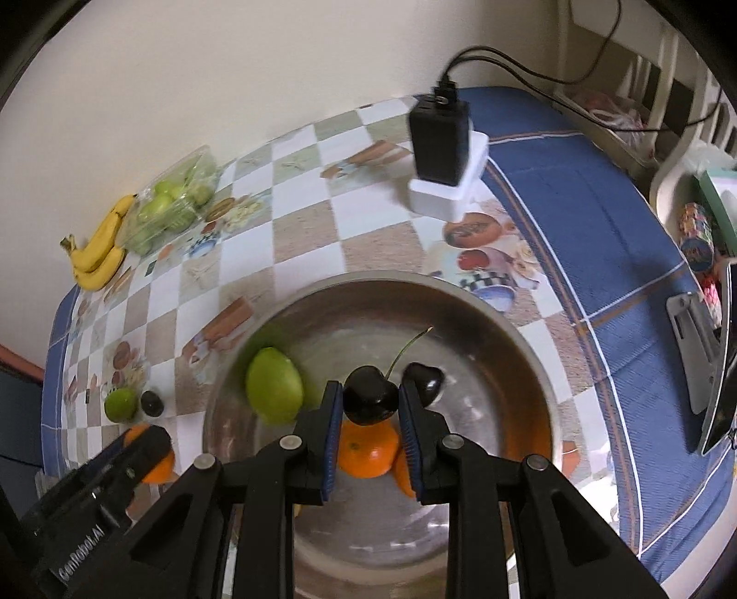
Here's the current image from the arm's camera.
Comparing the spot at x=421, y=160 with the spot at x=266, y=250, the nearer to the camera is the spot at x=421, y=160.
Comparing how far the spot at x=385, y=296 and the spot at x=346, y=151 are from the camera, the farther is the spot at x=346, y=151.
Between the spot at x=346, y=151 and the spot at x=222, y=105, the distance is 21.7 centimeters.
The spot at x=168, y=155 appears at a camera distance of 31.9 centimeters.
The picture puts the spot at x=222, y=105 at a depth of 28.6 centimeters.
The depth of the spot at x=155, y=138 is 28.3 centimeters.
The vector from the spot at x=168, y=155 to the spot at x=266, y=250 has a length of 30.4 centimeters.
